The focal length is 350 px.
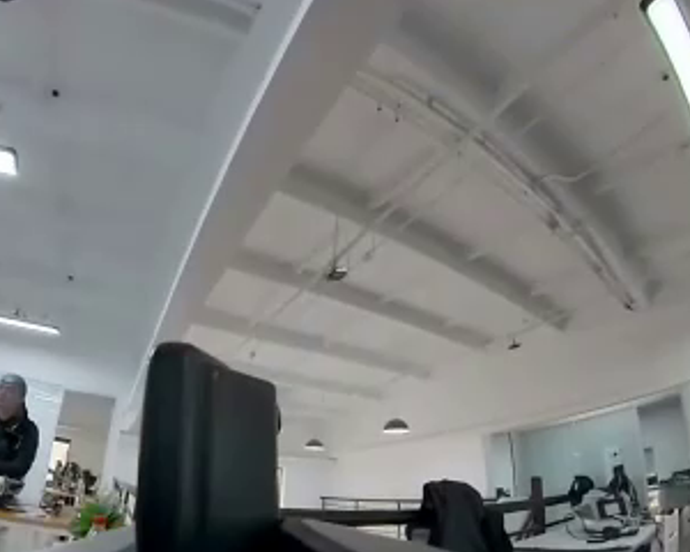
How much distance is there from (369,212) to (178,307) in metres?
2.26

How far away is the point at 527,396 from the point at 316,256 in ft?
15.52

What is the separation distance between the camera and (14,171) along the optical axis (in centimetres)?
166.7

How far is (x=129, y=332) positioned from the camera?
17.782ft

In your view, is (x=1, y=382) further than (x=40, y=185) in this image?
No

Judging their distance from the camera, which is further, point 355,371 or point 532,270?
point 355,371

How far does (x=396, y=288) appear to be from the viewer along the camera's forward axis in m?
5.12

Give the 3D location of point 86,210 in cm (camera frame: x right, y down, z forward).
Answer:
(-278.1, -87.5, 320.1)

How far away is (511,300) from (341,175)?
3.05 meters

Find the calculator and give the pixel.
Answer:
[208,550]

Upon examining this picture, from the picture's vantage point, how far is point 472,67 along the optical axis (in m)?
2.38

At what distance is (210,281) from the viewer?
1.83 m

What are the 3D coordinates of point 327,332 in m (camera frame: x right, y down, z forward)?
(-0.282, 0.980, 6.135)

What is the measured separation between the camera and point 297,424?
26.576 ft

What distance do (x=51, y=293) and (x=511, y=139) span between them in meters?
6.22

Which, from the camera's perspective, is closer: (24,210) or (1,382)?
(1,382)

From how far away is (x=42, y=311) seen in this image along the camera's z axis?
15.054 feet

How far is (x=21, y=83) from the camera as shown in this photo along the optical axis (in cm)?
195.2
